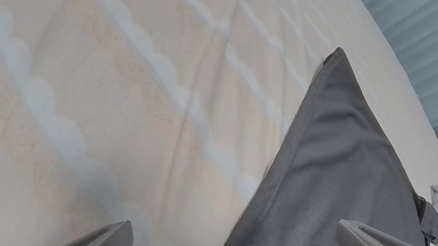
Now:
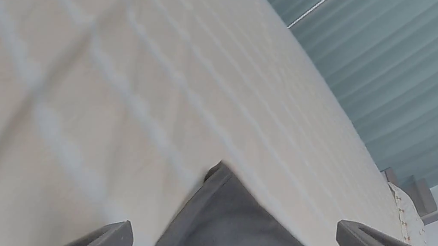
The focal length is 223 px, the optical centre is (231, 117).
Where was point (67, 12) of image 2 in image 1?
out of view
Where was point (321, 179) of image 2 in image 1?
[386, 100]
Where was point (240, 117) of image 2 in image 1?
[332, 36]
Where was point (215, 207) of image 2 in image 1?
[334, 77]
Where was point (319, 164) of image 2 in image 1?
[384, 89]
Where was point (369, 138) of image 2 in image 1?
[422, 94]
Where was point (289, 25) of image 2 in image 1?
out of view
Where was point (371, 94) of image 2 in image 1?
[426, 49]
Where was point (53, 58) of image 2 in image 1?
out of view
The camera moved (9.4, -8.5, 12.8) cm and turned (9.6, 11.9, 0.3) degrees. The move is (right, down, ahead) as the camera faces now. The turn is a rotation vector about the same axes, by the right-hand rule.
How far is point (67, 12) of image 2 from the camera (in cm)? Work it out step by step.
Match in image 1: out of view, so can't triangulate
Depth by eye: about 17.7 cm
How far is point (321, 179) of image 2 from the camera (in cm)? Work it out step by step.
Match in image 1: (386, 100)
Lens distortion: too large to triangulate
Depth by eye: about 43.0 cm
